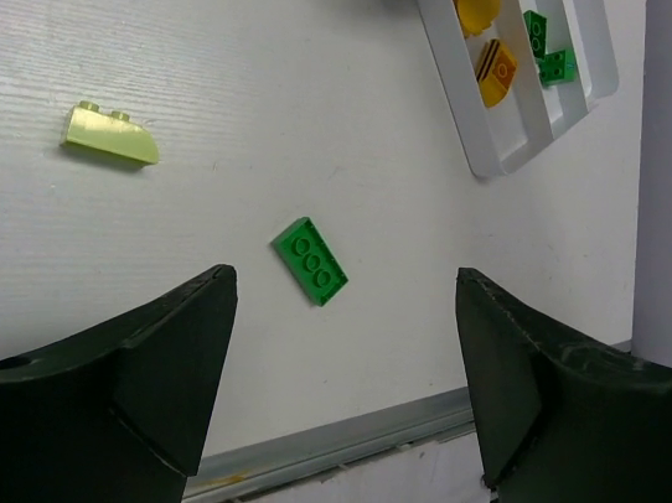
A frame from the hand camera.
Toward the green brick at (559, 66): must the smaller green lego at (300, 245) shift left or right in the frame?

right

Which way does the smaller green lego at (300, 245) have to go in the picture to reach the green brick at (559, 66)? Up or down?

up

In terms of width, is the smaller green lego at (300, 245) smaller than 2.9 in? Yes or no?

yes

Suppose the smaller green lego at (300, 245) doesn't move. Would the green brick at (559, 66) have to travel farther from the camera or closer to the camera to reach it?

closer

